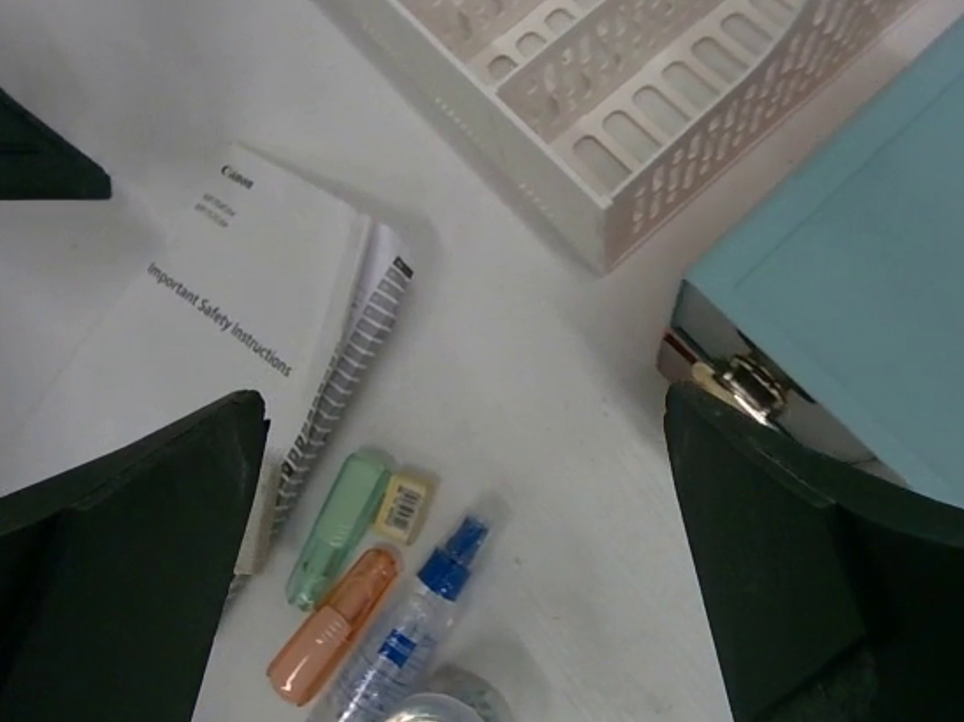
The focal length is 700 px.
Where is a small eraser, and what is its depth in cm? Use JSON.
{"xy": [401, 517], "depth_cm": 35.7}
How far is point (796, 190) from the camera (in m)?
0.229
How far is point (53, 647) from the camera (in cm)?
7.7
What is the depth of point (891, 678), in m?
0.067
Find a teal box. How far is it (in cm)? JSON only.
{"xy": [868, 311], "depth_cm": 21.6}
